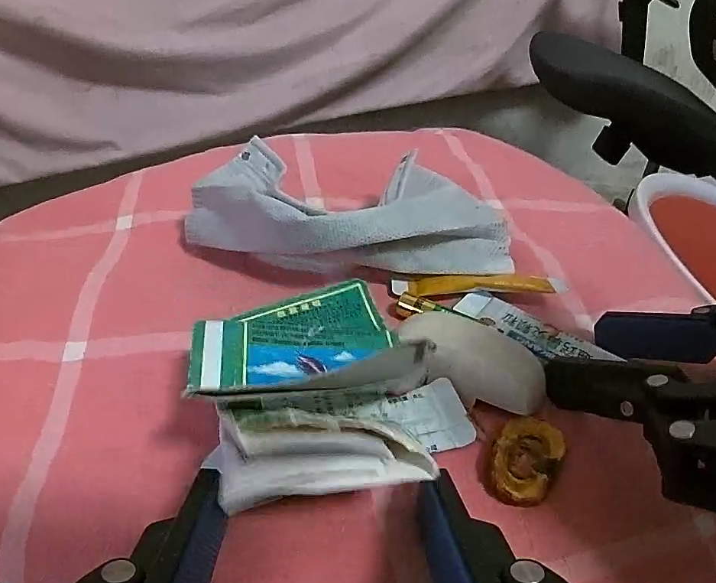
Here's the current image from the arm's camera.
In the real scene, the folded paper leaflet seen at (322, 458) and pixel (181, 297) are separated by 4 inches, point to point.
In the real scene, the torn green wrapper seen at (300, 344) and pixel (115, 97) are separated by 36 inches, point to point.
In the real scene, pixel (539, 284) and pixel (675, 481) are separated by 5 inches, point to point.
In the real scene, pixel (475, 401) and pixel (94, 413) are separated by 5 inches, point to point.
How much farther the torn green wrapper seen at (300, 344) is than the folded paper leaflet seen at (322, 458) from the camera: 1 inch.
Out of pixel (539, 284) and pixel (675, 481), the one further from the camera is pixel (539, 284).
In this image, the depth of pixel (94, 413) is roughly 5 inches.
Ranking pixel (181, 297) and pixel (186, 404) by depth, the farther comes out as pixel (181, 297).
